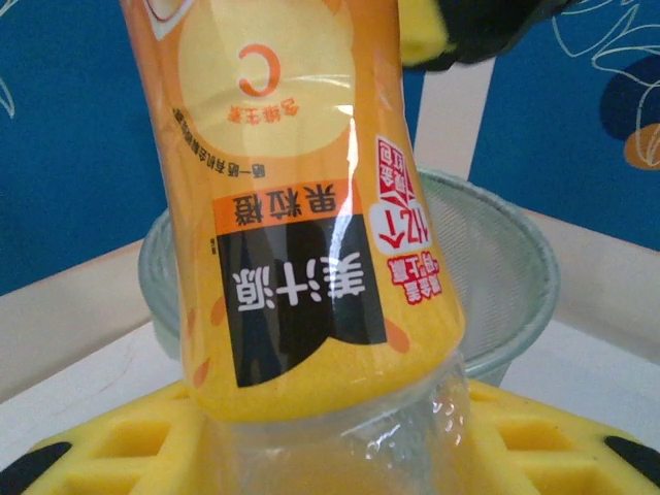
Q: From the camera, how far is the bin @ (512, 268) (cm)?
A: Around 28.1 cm.
Q: From the camera, how far is pixel (490, 98) (cm)?
A: Around 62.0 cm.
Q: From the camera, how far is the yellow-orange label @ (298, 206) (cm)?
A: Around 5.9 cm.
Q: From the camera, how far is pixel (304, 23) (cm)?
A: Around 6.1 cm.
Q: From the camera, how far is pixel (85, 333) (cm)?
A: Around 52.3 cm.
